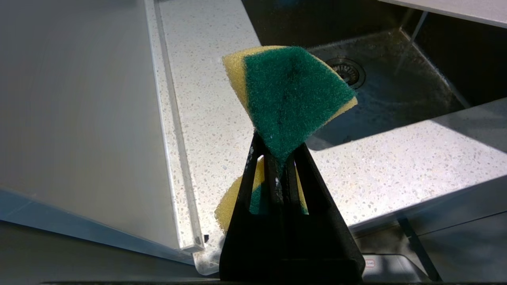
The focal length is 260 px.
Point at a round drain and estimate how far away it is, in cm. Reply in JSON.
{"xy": [344, 65], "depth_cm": 70.4}
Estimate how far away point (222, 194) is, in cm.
31.6
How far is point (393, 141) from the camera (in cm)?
33.7
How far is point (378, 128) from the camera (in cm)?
59.9
